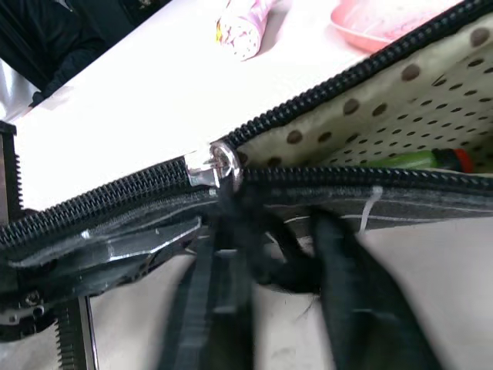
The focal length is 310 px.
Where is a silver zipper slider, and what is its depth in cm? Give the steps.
Pixel: (214, 162)
Endpoints: (188, 176), (240, 162)
Apparent size = √((240 - 188)² + (176 - 162)²) = 54 px
Actual size ≈ 1.2 cm
Distance = focal length · actual size / apparent size = 310 · 1.2 / 54 = 6.9 cm
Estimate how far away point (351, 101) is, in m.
0.076
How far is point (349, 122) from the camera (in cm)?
8.2
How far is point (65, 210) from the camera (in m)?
0.077
